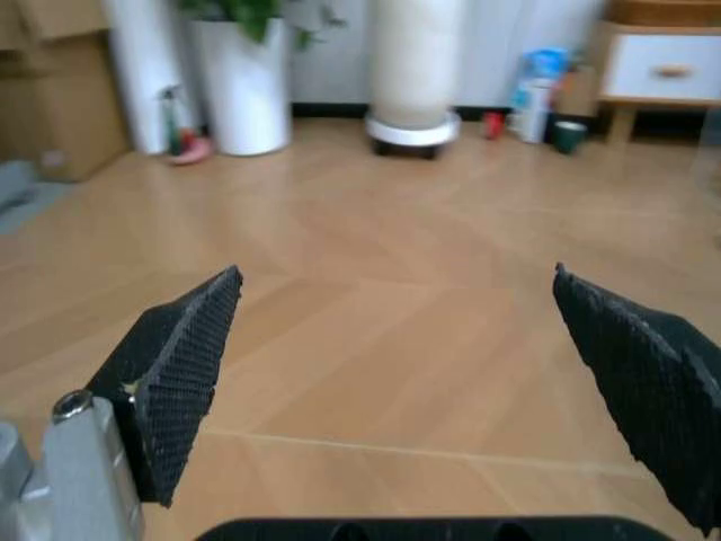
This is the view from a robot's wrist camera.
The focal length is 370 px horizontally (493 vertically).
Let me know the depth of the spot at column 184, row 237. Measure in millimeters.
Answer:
1167
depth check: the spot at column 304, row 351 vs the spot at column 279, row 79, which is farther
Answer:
spot at column 279, row 79
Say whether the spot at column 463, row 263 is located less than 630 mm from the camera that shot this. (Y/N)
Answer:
N
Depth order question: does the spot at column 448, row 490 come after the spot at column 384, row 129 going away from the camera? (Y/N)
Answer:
N
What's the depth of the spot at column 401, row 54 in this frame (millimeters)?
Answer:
1426
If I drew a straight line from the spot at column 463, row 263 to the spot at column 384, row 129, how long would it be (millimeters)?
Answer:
703
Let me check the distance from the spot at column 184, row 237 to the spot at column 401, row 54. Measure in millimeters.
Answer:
949
